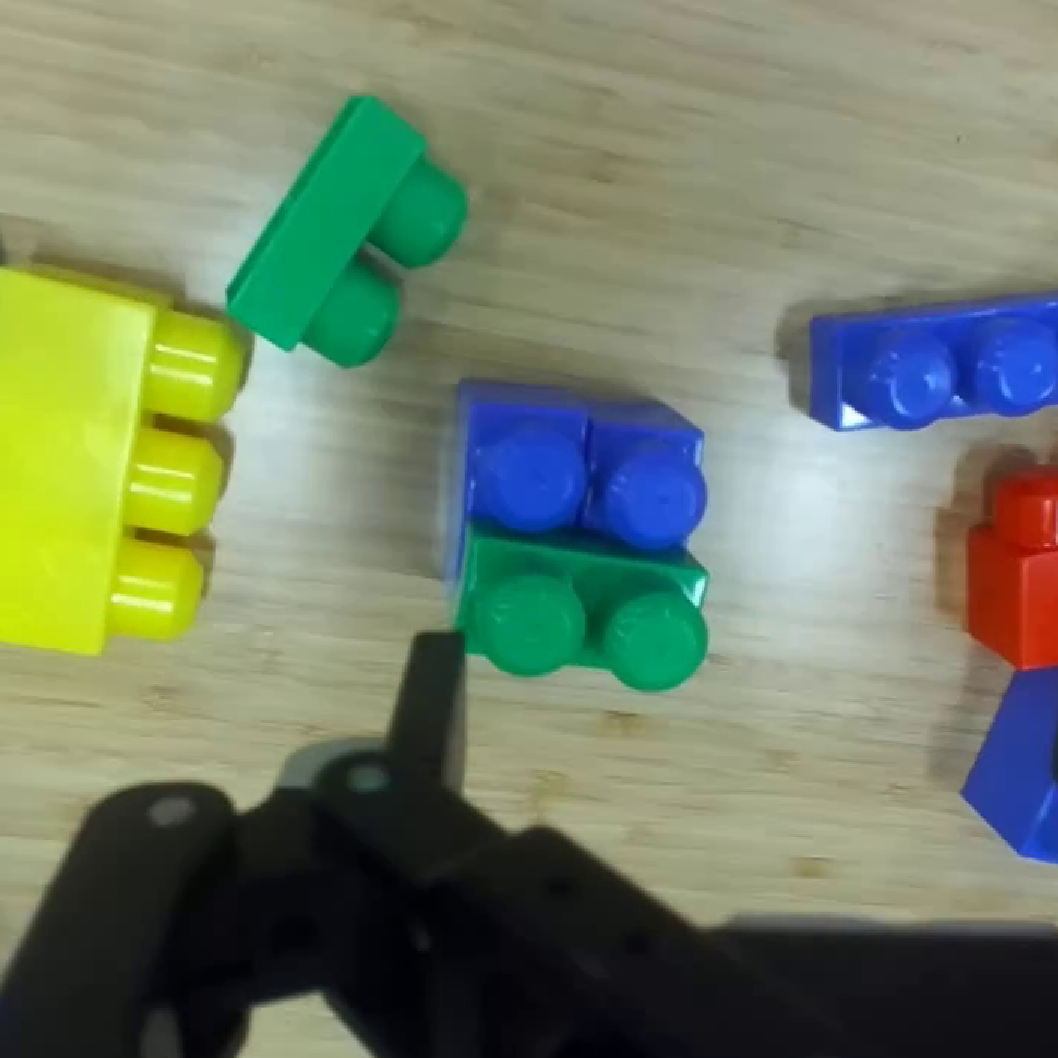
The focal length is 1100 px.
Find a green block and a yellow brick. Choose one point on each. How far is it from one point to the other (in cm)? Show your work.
Green block: at (375, 192), depth ~ 26.8 cm
Yellow brick: at (102, 362), depth ~ 27.0 cm
Gap in the image plane ~ 7.9 cm
Depth gap = 27.0 - 26.8 = 0.2 cm
Total distance = sqrt(gap in the image plane**2 + depth gap**2) = sqrt(7.9**2 + 0.2**2) = 7.9 cm
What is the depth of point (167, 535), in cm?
31.5
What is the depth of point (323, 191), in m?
0.266
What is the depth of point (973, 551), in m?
0.355
